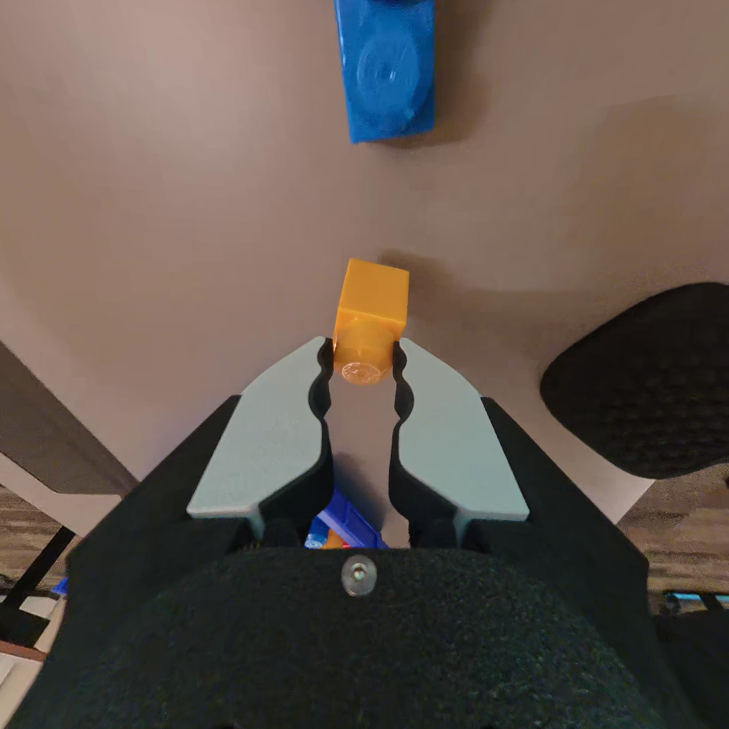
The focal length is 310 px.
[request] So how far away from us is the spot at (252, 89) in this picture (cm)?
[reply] 13.9 cm
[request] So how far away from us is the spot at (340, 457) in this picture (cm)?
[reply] 31.1 cm
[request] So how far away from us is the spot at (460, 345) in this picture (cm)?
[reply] 21.7 cm
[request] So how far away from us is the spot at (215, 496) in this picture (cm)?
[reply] 6.4 cm
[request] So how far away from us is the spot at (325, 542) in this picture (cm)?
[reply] 30.2 cm
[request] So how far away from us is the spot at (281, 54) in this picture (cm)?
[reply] 13.1 cm
